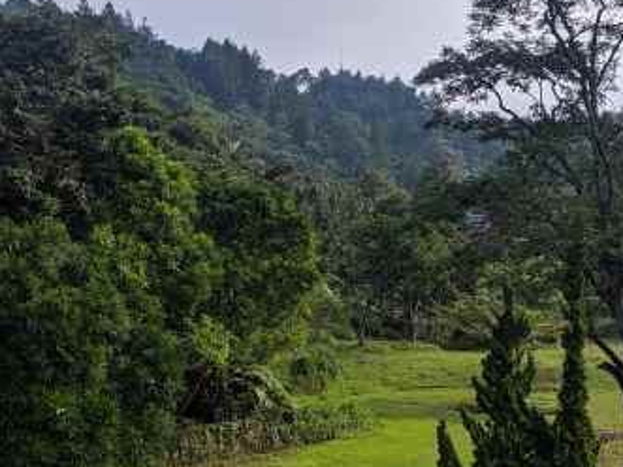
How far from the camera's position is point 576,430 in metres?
6.45

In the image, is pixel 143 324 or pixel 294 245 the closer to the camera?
pixel 143 324

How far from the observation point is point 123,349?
15057 mm

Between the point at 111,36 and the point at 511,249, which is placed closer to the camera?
the point at 511,249

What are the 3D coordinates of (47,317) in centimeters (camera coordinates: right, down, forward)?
(-395, 129, 1405)

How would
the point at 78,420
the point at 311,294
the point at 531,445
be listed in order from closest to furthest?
1. the point at 531,445
2. the point at 78,420
3. the point at 311,294

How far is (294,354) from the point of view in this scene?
26.4 meters

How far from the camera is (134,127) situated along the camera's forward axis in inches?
718

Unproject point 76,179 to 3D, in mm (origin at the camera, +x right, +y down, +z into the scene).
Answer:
(-4235, -929, 17115)

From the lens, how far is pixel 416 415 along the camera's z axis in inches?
1013

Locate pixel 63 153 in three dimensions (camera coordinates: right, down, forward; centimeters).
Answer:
(-455, -143, 1747)

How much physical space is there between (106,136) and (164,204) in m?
1.72

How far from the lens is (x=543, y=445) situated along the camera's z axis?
6532 mm

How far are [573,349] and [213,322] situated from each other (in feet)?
38.2

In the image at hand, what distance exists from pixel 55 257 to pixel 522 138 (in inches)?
311

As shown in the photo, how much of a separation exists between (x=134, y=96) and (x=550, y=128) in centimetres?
871

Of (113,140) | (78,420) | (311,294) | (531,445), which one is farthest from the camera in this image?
(311,294)

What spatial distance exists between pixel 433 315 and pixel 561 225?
30.3 m

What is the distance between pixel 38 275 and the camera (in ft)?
47.5

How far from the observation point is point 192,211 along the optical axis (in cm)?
1831

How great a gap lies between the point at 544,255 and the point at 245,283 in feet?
23.9

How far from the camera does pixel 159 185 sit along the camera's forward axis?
17421 millimetres

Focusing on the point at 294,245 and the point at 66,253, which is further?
the point at 294,245
